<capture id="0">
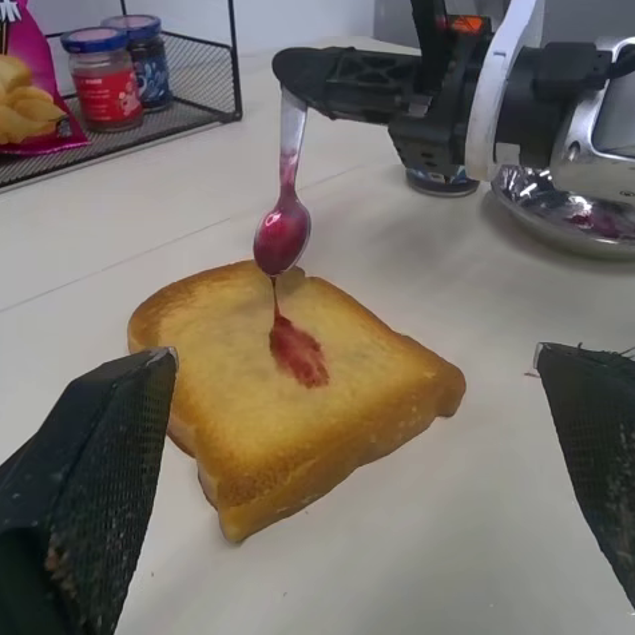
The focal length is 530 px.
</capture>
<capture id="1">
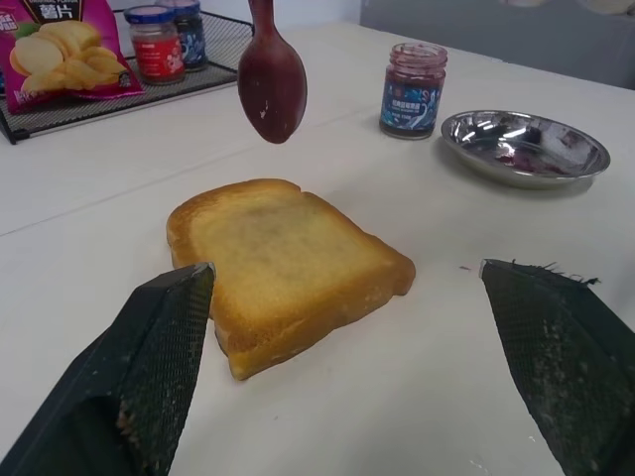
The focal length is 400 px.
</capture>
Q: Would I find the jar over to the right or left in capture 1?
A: right
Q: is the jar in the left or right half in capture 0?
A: left
